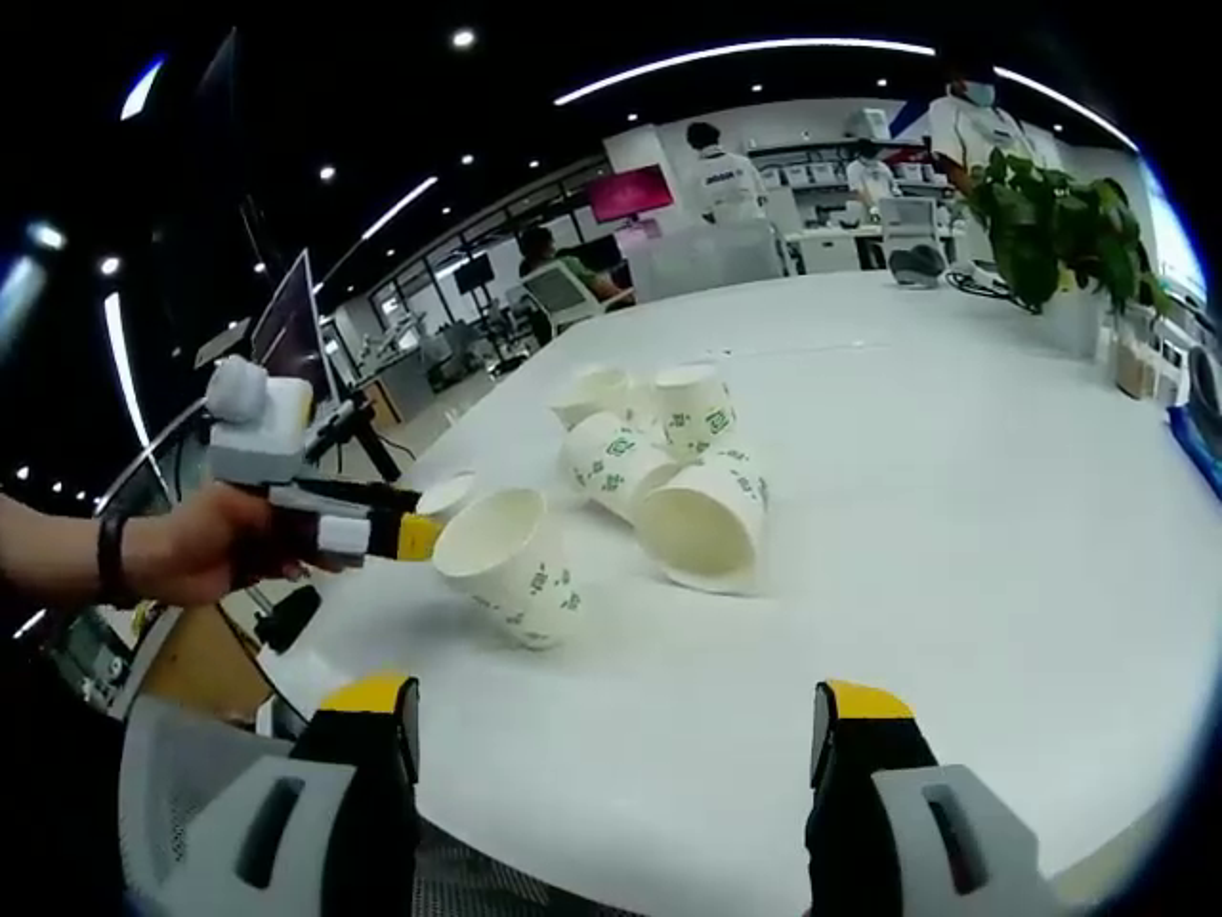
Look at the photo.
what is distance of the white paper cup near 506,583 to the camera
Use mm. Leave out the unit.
199
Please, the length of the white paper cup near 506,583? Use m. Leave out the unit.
0.099
